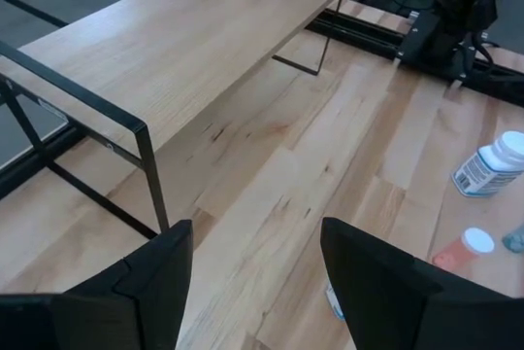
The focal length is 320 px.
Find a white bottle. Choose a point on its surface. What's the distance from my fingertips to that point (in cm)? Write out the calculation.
Where the fingertips would meet: at (257, 233), depth ≈ 11.0 cm
White bottle: at (500, 160), depth ≈ 36.3 cm
Forward = object depth − fingertip depth = 36.3 − 11.0 = 25.3 cm
Right of the fingertips ≈ 30.8 cm
Down from the fingertips ≈ -3.9 cm
Distance = √(forward² + right² + down²) = √(25.3² + 30.8² + (-3.9)²) = 40.0 cm
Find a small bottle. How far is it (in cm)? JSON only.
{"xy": [474, 244], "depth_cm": 29.8}
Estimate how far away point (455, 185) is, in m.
0.420
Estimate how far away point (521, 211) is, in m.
0.400
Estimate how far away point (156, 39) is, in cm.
32.6
